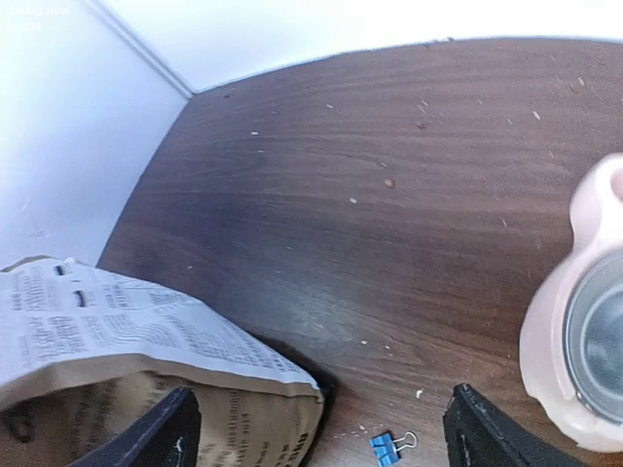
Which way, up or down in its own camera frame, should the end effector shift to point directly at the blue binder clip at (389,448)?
Down
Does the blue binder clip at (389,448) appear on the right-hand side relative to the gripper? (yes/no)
Yes
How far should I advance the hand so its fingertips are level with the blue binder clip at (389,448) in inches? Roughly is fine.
Approx. 3 inches
